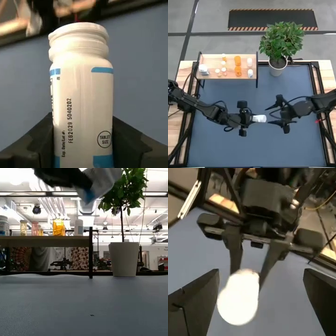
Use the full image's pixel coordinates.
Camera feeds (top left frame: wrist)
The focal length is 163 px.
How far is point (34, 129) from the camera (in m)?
0.079
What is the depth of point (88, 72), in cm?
8.4
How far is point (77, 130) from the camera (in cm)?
8.2
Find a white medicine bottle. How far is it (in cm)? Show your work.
Location: (81, 95)
Edge pixels: (51, 100), (113, 97)
Size in pixels = √((113 - 51)² + (100 - 97)²) = 62 px
True size ≈ 3.3 cm
Distance = focal length · true size / size in pixels = 163 · 3.3 / 62 = 8.7 cm
